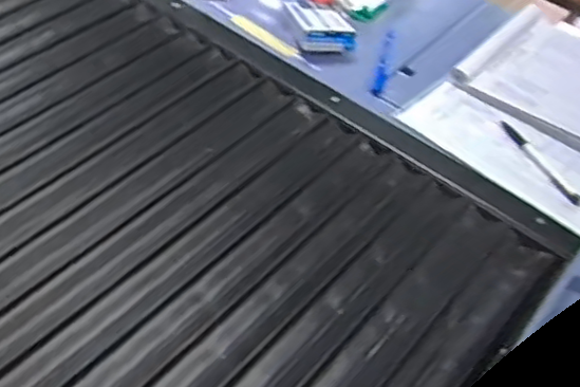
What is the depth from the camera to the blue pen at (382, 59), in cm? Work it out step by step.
Opposite edges: (391, 30), (376, 97)
True span parallel to the image plane ≈ 9.0 cm
Span in pixels = sqrt((391 - 376)^2 + (97 - 30)^2) = 69 px
Focal length ≈ 680 px
Distance = focal length * true span / span in pixels = 680 * 9.0 / 69 = 88.7 cm
